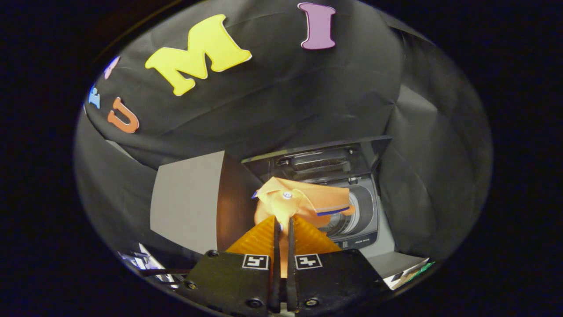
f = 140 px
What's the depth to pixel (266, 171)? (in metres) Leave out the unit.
0.377
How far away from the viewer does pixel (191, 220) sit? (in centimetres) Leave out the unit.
26.7
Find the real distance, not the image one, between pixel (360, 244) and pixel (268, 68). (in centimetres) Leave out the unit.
75.0
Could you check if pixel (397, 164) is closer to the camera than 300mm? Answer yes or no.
No.
